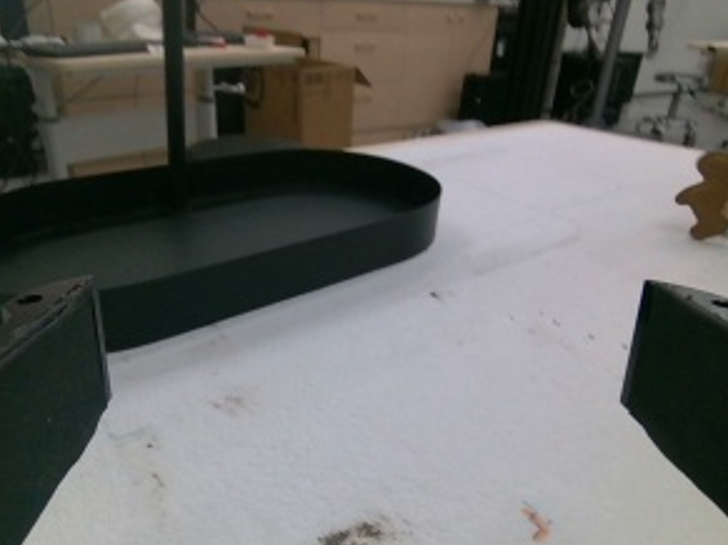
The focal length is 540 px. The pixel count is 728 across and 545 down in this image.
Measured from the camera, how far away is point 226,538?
146mm

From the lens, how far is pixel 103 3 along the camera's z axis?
164.2 cm

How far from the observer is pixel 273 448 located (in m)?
0.179

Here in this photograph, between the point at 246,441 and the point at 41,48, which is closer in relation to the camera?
the point at 246,441

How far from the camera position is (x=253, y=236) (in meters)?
0.337

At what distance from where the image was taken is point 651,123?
398.4 centimetres

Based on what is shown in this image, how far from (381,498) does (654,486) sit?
8.8cm

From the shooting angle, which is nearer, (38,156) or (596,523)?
(596,523)

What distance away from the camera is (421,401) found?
0.209m

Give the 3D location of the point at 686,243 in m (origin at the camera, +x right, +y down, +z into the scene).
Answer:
(0.211, -0.019, 0.379)

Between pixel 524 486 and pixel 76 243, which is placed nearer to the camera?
pixel 524 486

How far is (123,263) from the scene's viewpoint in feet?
0.951

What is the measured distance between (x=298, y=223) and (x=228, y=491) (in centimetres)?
22.5

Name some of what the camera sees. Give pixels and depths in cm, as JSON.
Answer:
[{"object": "charm", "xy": [716, 196], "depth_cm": 38.3}, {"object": "tray", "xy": [156, 238], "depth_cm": 32.2}]

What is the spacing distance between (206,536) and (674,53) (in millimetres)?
4647

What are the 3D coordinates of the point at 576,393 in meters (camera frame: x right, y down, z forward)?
(0.082, 0.047, 0.221)

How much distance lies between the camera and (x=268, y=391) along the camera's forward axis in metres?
0.205

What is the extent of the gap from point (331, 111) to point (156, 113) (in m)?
0.816
